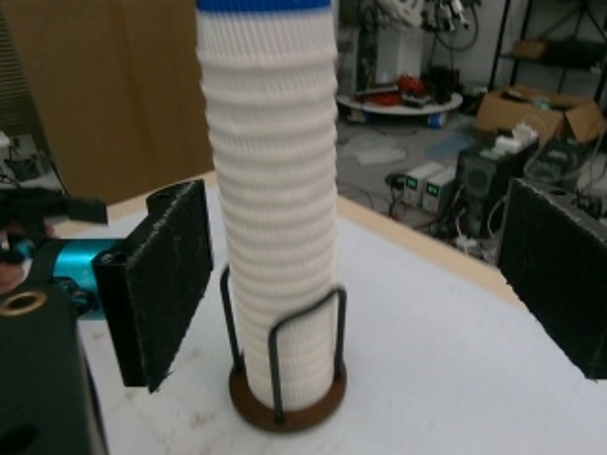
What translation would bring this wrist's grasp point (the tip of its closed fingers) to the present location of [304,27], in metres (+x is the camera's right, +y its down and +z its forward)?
(-0.013, -0.102, 0.085)

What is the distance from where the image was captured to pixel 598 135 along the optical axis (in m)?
2.263

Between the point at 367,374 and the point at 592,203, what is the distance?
1879mm

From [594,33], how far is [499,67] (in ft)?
2.071

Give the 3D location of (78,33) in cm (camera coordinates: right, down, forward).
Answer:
(-89.7, -77.8, 167.8)

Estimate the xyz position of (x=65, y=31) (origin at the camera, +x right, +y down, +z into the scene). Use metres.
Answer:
(-0.935, -0.774, 1.654)

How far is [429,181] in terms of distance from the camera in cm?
181.8

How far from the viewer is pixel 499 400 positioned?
35.7 cm

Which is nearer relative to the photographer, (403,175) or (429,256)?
(429,256)

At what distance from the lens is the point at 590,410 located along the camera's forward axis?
0.345 meters

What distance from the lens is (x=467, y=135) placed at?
272.9 cm

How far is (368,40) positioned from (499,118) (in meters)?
1.217

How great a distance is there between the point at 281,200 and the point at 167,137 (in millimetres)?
1966

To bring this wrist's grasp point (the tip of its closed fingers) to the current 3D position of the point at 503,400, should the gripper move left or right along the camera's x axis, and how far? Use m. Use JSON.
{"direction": "right", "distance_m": 0.164}

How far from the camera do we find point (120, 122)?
190.3cm

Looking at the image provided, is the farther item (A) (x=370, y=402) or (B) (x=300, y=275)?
(A) (x=370, y=402)

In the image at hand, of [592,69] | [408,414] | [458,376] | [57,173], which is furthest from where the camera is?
[592,69]

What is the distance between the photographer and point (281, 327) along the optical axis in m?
0.278

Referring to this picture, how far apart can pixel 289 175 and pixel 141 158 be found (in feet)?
6.479

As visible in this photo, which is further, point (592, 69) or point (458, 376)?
point (592, 69)

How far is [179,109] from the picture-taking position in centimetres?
202.3

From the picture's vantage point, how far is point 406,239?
583mm

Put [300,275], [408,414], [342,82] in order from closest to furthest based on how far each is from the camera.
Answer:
1. [300,275]
2. [408,414]
3. [342,82]

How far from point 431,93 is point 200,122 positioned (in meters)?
1.653

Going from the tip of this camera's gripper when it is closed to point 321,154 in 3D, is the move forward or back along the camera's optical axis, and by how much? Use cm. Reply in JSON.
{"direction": "forward", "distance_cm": 12.8}

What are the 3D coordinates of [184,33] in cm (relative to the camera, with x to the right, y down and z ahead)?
(-53.8, -88.6, 189.4)

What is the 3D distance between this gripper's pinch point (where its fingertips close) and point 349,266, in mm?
421
